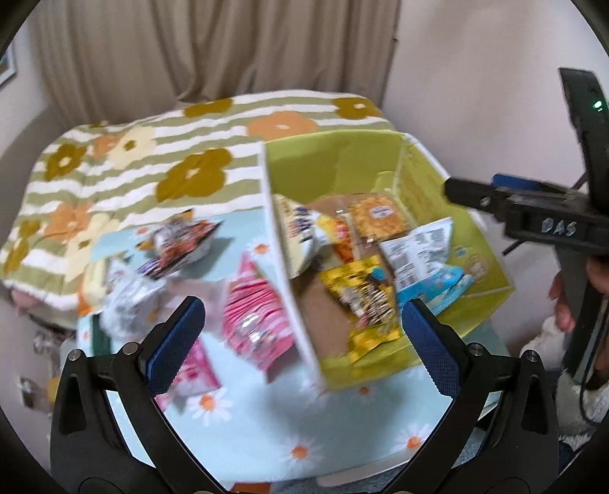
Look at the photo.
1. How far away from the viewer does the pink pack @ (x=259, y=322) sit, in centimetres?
20.9 cm
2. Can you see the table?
yes
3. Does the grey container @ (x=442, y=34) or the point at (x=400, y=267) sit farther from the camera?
not in view
